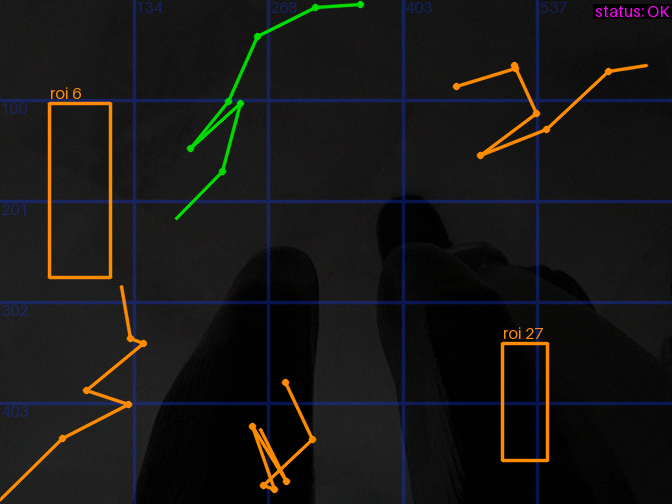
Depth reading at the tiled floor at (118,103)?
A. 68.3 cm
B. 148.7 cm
A
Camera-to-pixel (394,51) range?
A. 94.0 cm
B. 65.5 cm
B
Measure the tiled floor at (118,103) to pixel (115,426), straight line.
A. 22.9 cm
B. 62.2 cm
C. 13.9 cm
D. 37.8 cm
D
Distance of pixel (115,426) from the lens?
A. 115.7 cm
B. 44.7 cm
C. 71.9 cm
C
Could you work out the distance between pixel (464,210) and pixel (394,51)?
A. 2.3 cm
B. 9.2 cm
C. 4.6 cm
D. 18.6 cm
D
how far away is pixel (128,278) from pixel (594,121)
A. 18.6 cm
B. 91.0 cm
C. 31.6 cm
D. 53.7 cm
D
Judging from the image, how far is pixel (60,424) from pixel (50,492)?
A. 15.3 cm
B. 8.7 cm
B
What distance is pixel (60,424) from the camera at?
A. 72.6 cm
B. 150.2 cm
A
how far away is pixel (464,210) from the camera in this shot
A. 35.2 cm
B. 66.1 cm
B
